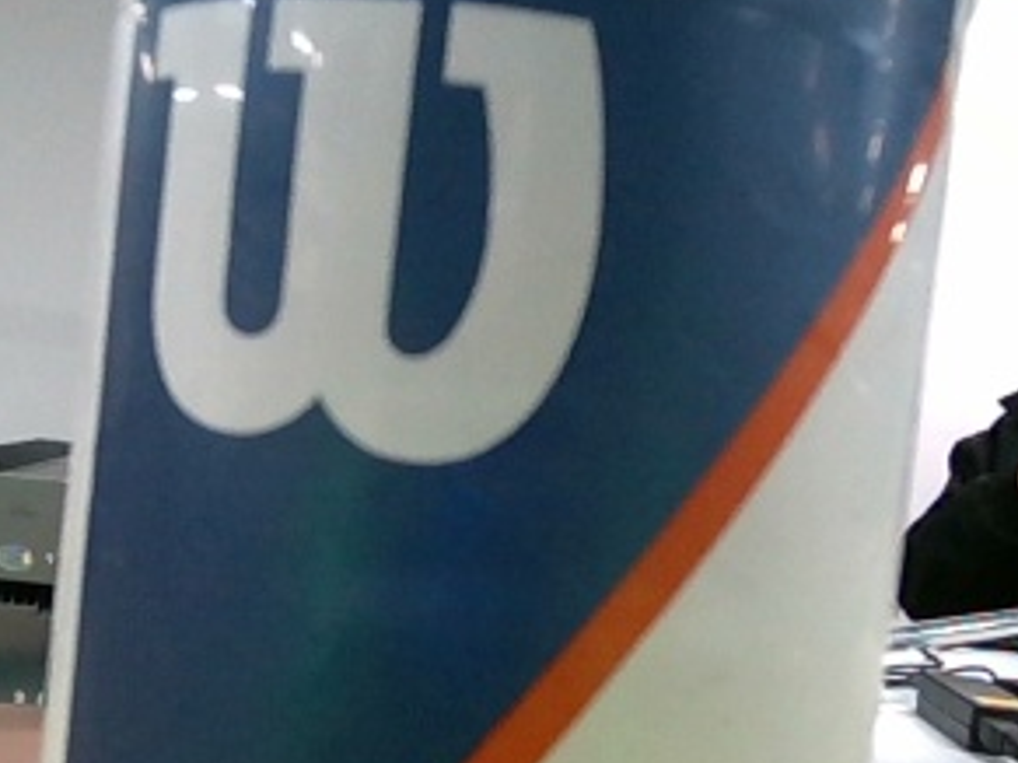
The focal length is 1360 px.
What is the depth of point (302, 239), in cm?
9.4
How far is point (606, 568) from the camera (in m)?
0.094
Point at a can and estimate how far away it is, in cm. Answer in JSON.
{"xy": [491, 523], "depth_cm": 9.3}
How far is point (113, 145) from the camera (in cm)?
10.8
